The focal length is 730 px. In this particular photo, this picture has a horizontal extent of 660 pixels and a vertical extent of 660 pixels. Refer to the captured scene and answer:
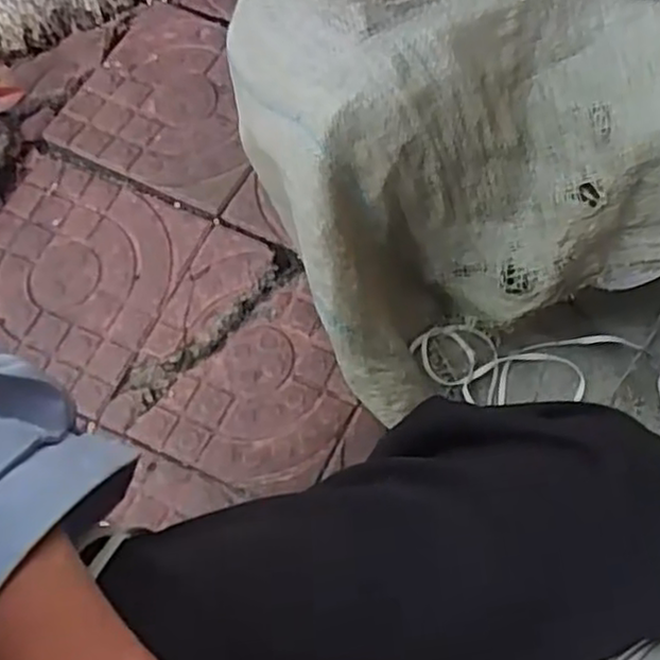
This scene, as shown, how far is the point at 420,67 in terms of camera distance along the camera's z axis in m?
0.54

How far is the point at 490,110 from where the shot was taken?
0.56 metres

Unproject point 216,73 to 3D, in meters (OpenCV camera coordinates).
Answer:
(-0.139, -0.342, 0.959)

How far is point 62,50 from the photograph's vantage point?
996 millimetres

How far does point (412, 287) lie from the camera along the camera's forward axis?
27.40 inches

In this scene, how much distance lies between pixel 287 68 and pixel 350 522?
1.247ft

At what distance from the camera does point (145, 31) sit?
3.231 ft

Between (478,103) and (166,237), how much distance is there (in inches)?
17.92

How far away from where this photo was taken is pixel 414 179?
0.58m

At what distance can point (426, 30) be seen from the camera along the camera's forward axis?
0.53 metres

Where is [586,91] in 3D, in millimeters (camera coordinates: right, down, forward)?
(206, -192, 538)

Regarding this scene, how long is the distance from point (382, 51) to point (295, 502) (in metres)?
0.34

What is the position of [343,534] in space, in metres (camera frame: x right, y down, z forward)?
(0.009, 0.083, 0.321)

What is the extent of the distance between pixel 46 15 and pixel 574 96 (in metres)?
0.76

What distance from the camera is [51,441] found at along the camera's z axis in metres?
0.37

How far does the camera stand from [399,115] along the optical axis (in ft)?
1.76
